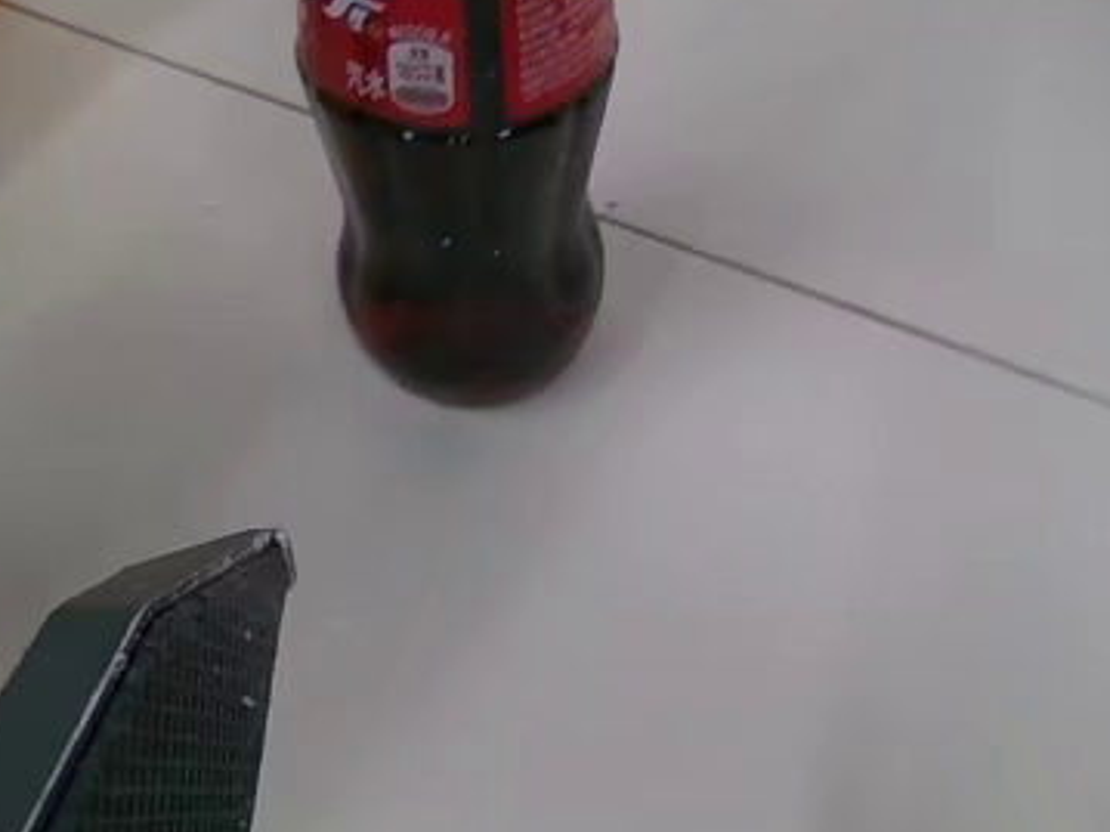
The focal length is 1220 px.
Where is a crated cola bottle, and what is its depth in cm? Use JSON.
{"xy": [459, 41], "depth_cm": 19.8}
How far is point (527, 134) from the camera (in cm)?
21.6
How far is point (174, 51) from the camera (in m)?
0.345
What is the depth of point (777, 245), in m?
0.307
